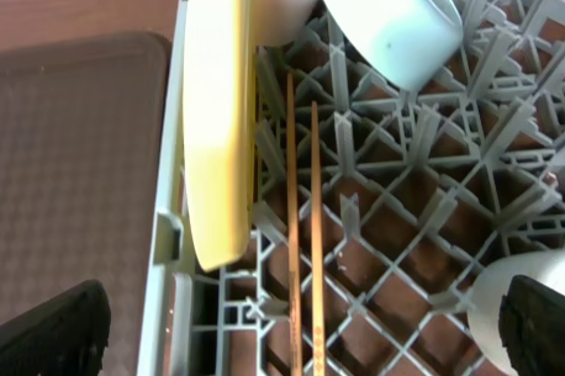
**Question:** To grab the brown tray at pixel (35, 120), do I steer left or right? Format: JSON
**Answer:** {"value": "left"}

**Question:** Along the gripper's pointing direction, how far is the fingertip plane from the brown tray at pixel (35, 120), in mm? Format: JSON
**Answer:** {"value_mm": 304}

